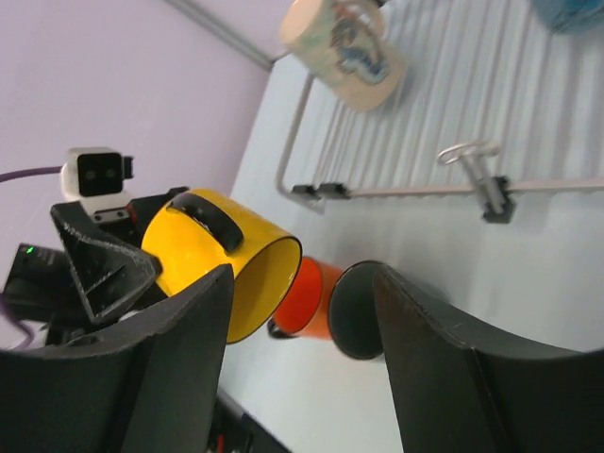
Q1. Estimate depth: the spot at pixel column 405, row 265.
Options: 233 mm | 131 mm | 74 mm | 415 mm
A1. 415 mm

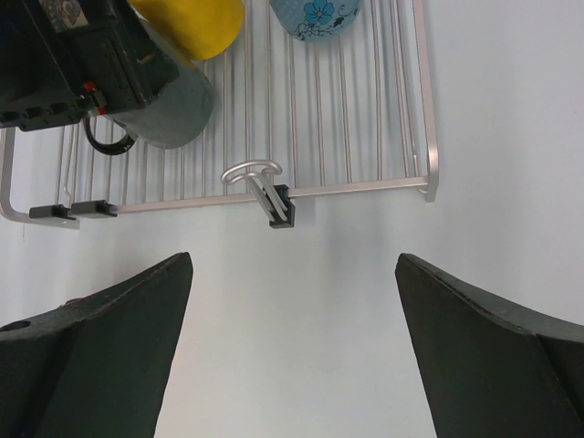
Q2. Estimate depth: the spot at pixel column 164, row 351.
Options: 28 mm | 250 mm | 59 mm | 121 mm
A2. 121 mm

